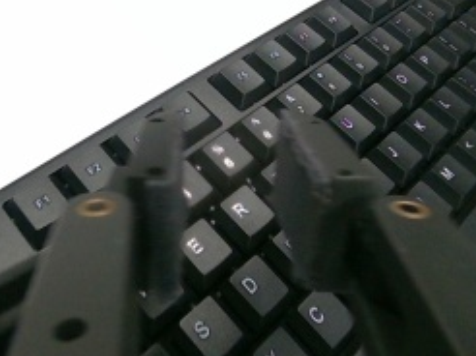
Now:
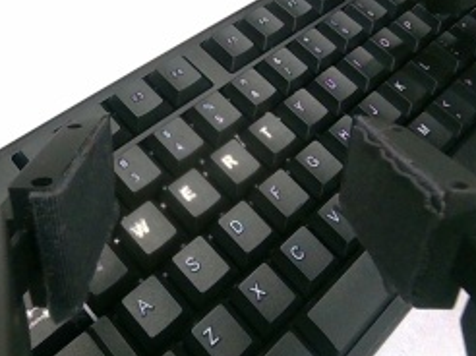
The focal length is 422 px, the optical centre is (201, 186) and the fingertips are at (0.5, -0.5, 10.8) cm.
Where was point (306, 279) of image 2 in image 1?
[325, 343]
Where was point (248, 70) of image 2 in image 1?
[259, 108]
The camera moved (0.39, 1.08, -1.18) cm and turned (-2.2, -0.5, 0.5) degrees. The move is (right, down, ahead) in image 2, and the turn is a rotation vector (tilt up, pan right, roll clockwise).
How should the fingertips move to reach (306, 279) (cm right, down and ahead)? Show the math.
Match in image 1: (325, 343)
Lens distortion: small
With the camera's turn undone = (325, 343) rotated by (2.2, 0.5, -0.5) degrees = (329, 324)
Parallax in y = 324 - 279 = 45 px
Pixels from centre = 324 - 186 = 138 px
Depth = (focal length · move down - pixels from centre · move ahead) / parallax = (422 · 1.08 - 138 · (-1.18)) / 45 = (455.76 - (-162.84)) / 45 = 618.6 / 45 = 13.7 cm
Right of the camera = (x - centre x) · depth / focal length = (306 - 201) · 13.7 / 422 = 3.4 cm
Down from the camera = (y - centre y) · depth / focal length = (279 - 186) · 13.7 / 422 = 3.0 cm
Offset = (right, down, depth) - fingertips = (3.4, 3.0, 13.7) - (0.5, -0.5, 10.8) = (2.9, 3.5, 2.9) cm
If I closed now, would that point be between the fingertips? no
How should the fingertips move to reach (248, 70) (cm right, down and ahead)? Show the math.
Match in image 1: (259, 108)
Lens distortion: small
With the camera's turn undone = (259, 108) rotated by (2.2, 0.5, -0.5) degrees = (262, 90)
Parallax in y = 90 - 70 = 20 px
Pixels from centre = 90 - 186 = -96 px
Depth = (focal length · move down - pixels from centre · move ahead) / parallax = (422 · 1.08 - (-96) · (-1.18)) / 20 = (455.76 - 113.28) / 20 = 342.48 / 20 = 17.1 cm
Right of the camera = (x - centre x) · depth / focal length = (248 - 201) · 17.1 / 422 = 1.9 cm
Down from the camera = (y - centre y) · depth / focal length = (70 - 186) · 17.1 / 422 = -4.7 cm
Offset = (right, down, depth) - fingertips = (1.9, -4.7, 17.1) - (0.5, -0.5, 10.8) = (1.4, -4.2, 6.3) cm
If I closed now, would that point be between the fingertips? no
